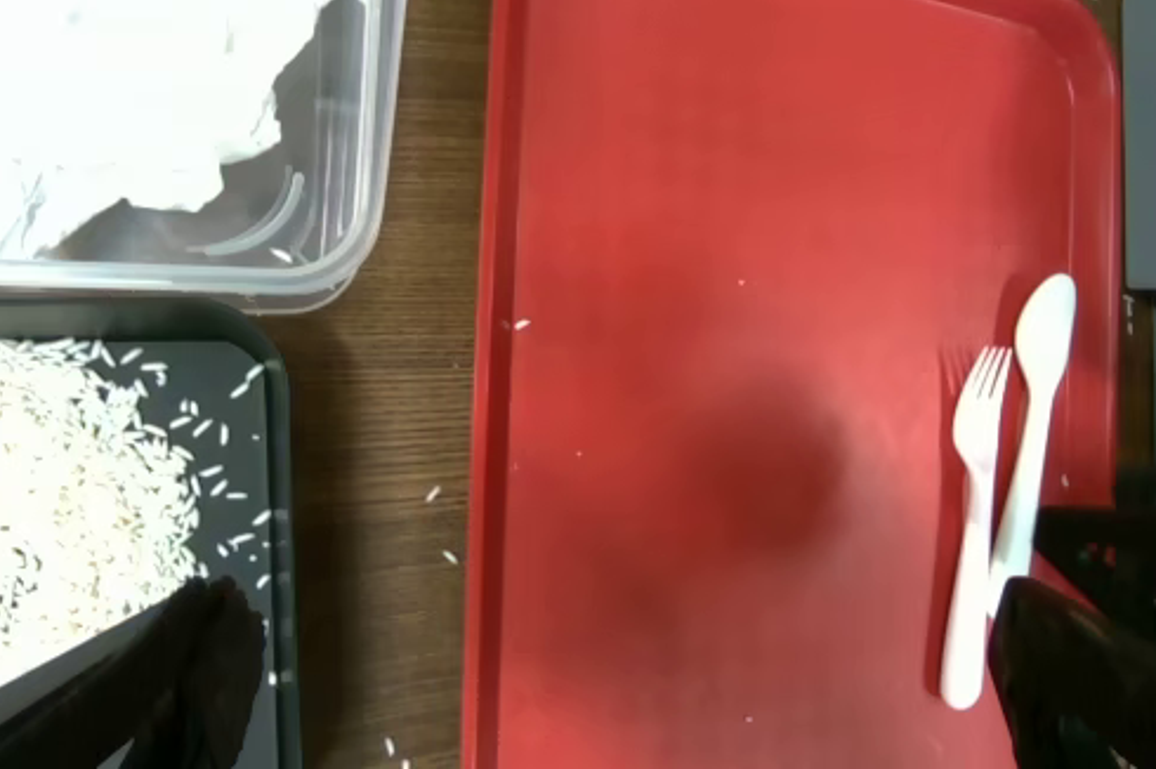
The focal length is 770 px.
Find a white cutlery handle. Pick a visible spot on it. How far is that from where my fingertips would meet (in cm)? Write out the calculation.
Where the fingertips would meet: at (618, 618), depth ≈ 9.5 cm
White cutlery handle: at (963, 664), depth ≈ 32.9 cm
Forward = object depth - fingertip depth = 32.9 - 9.5 = 23.4 cm
Right of the fingertips ≈ 14.7 cm
Down from the fingertips ≈ 10.3 cm
Total distance = √(forward² + right² + down²) = √(23.4² + 14.7² + 10.3²) = 29.5 cm
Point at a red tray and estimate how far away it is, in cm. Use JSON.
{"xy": [800, 175], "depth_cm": 31.5}
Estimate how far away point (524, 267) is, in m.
0.274
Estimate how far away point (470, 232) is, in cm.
27.0
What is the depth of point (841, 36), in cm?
32.3
